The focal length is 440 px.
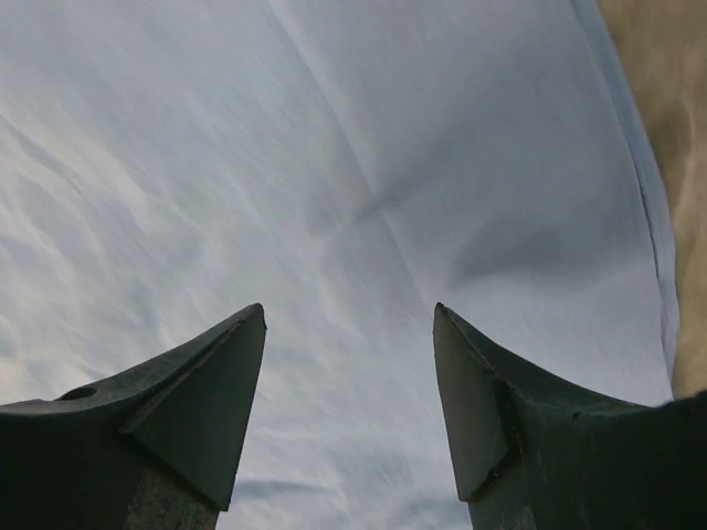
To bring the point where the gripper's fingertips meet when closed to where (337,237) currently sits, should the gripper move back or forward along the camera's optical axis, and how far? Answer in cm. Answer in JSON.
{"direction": "forward", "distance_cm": 2.6}

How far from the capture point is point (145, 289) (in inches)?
8.61

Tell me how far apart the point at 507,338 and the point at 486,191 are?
0.210 feet

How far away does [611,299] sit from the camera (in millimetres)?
158

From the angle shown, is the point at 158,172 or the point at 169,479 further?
the point at 158,172

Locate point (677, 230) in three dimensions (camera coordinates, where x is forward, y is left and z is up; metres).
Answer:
(0.141, -0.103, 0.011)

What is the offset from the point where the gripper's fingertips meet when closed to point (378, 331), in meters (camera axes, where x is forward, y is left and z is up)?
(0.044, -0.012, -0.012)

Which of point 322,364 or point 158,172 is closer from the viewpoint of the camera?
point 158,172

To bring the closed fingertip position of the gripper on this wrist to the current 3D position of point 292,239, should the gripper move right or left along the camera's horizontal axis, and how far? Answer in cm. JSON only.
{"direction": "left", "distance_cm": 2.4}

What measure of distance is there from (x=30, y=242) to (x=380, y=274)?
0.19 meters

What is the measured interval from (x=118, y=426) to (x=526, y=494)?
62mm

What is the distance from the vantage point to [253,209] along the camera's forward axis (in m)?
0.18

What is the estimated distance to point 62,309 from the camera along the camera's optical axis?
0.801 ft

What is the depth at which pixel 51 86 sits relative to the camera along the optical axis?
6.91 inches

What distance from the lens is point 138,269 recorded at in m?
0.21

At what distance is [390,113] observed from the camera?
0.479 ft

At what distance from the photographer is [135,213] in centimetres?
19.6

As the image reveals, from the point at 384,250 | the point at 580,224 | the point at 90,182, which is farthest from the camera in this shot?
the point at 90,182

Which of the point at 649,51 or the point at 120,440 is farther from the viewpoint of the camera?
the point at 649,51

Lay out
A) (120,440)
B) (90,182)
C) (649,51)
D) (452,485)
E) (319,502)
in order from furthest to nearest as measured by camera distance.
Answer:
(319,502), (452,485), (90,182), (649,51), (120,440)

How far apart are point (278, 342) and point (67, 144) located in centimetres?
12.9

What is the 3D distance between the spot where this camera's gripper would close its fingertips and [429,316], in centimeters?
4.7

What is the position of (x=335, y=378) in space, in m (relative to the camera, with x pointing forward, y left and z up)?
(0.214, 0.013, -0.057)

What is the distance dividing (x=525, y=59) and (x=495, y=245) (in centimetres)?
6.3

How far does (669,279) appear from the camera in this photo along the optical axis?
14.9 cm

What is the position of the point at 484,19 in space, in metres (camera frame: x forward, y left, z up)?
(0.126, -0.036, 0.072)

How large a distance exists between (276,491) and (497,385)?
0.25 m
